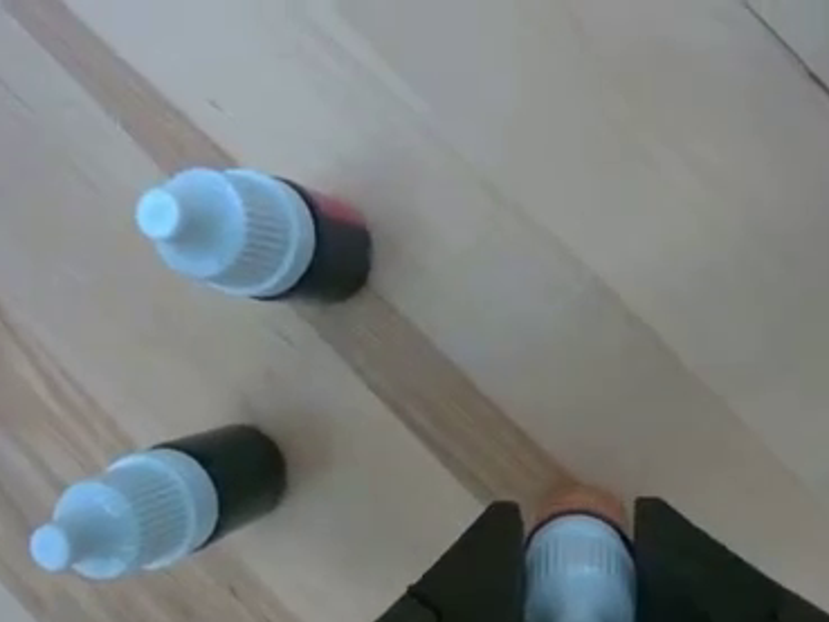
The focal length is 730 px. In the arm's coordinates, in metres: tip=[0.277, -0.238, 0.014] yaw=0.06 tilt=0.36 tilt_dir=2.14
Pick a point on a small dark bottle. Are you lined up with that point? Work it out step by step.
Small dark bottle: at (180, 492)
Spot straight below the gripper: (585, 538)
Error right in the image ≈ -0.061 m
Error up in the image ≈ 0.007 m
Image right, in the arm's axes = (cos(yaw), sin(yaw)) = (cos(0.06), sin(0.06)) = (0.998, 0.060)
Image up, in the arm's axes = (-sin(yaw), cos(yaw)) = (-0.060, 0.998)
Move = error right × image right + error up × image up = -0.061 × (0.998, 0.060) + 0.007 × (-0.060, 0.998) = (-0.061, 0.003) m
Goal = tip + move = (0.277, -0.238) + (-0.061, 0.003) = (0.216, -0.235) m
Length of the move = √((-0.061)² + 0.003²) = 0.061 m
Lined up (within 0.02 m)? 0.061 ≥ 0.02, so no
